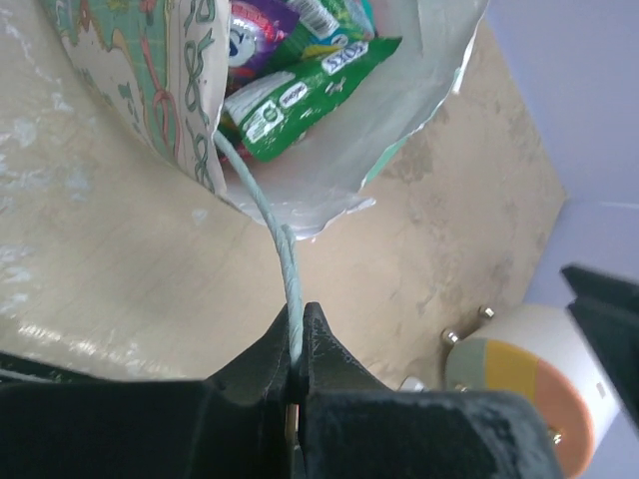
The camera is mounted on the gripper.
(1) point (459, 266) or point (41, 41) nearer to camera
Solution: point (41, 41)
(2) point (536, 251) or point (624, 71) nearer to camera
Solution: point (624, 71)
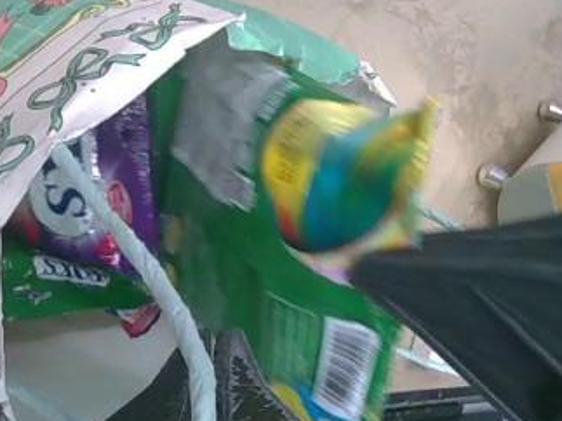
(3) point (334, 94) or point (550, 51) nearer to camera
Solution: point (334, 94)
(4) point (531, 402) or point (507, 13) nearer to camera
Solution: point (531, 402)
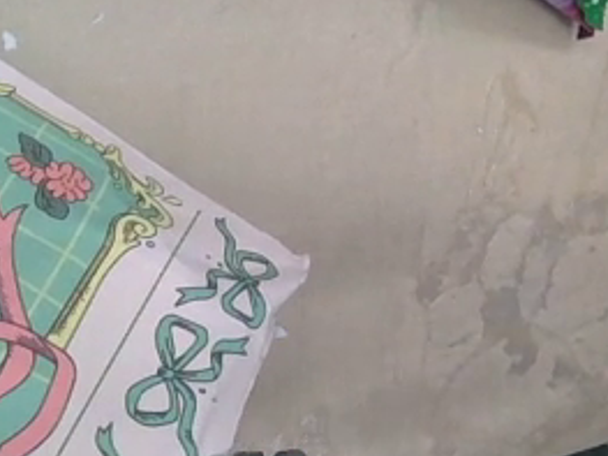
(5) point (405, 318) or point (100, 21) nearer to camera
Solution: point (100, 21)
